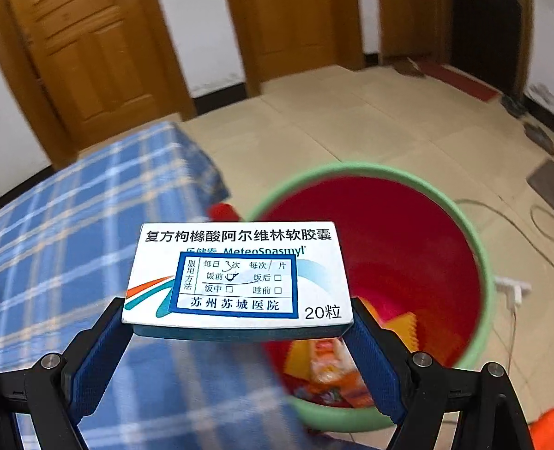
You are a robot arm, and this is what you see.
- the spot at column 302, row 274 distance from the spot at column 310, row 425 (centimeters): 10.6
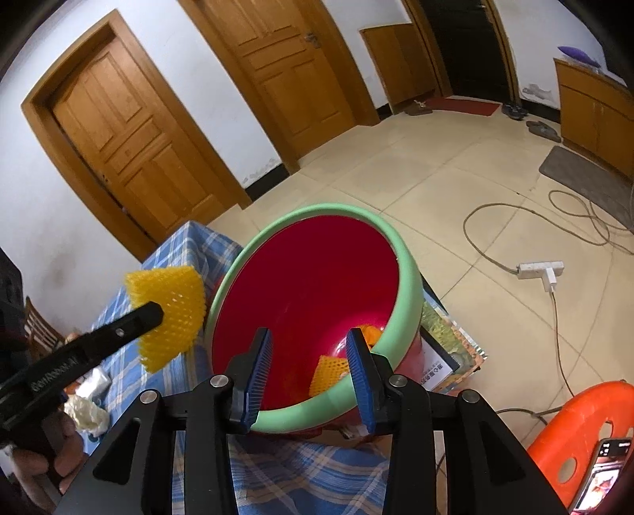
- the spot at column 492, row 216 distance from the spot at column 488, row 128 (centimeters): 100.6
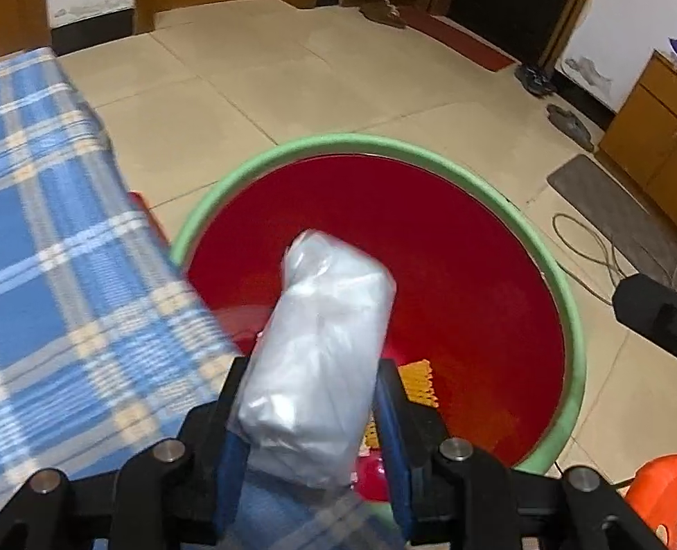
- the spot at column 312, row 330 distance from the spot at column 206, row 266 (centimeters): 16.2
